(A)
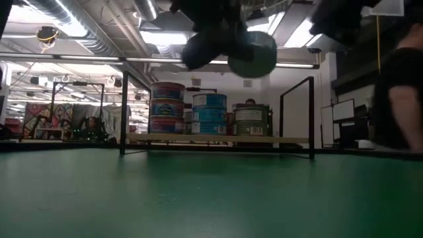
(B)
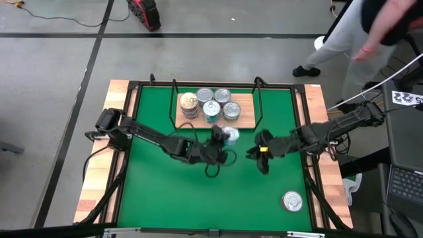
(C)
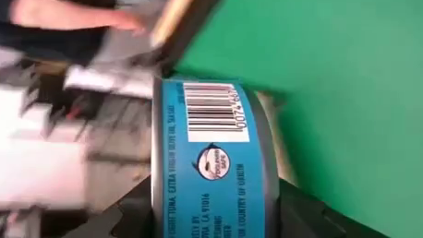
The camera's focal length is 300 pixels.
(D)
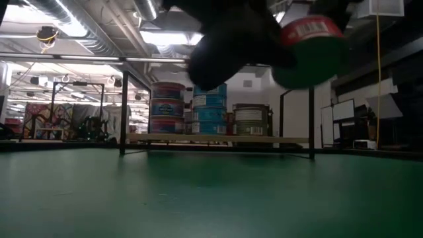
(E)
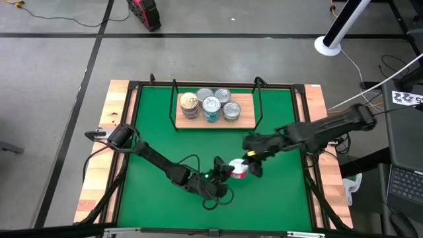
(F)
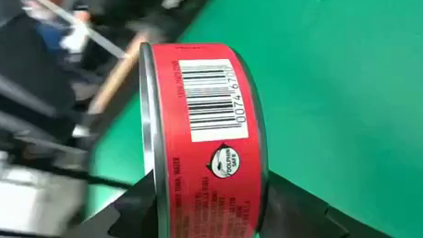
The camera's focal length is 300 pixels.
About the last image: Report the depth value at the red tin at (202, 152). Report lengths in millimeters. 79 millimetres.
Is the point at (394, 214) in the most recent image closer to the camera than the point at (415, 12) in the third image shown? Yes.
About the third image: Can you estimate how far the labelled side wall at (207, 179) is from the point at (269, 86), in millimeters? 310 millimetres.
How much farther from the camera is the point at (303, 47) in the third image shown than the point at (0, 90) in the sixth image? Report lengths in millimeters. 215 millimetres.
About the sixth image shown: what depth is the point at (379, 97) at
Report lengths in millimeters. 198 millimetres.
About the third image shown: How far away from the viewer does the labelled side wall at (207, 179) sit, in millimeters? 77 millimetres.
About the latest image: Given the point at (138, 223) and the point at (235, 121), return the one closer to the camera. The point at (138, 223).
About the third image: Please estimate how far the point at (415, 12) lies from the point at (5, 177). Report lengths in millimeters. 3453 millimetres.
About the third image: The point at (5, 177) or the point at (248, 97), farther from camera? The point at (5, 177).
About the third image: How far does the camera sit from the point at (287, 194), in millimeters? 83 millimetres.
